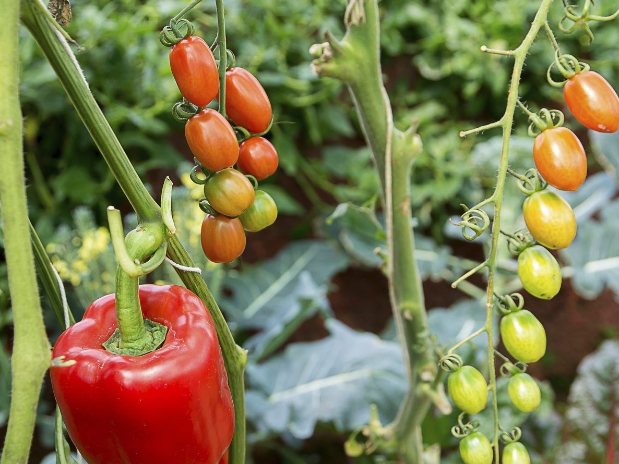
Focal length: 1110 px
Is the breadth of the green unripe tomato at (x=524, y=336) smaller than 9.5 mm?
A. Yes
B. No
B
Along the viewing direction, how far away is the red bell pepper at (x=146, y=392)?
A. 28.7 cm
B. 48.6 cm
B
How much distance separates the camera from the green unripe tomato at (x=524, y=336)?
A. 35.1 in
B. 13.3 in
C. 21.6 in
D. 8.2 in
C
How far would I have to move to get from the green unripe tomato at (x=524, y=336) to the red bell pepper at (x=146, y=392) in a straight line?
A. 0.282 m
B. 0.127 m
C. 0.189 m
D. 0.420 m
C
